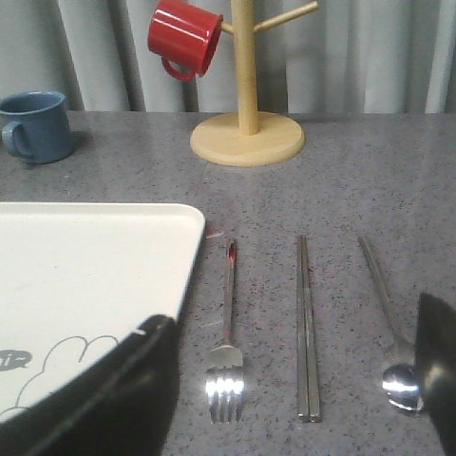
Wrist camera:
- To get the spoon at pixel (400, 384) out of the picture by the shortest sideways route, do I slide it left or right?
- Right
- In a sideways sweep starting at the far right edge of the camera view, does the gripper line up with the spoon at pixel (400, 384) before or after its current spot?
- Before
- From the camera's view, to sweep the fork at pixel (224, 384) away from the gripper, do you sweep to the left?
- Yes
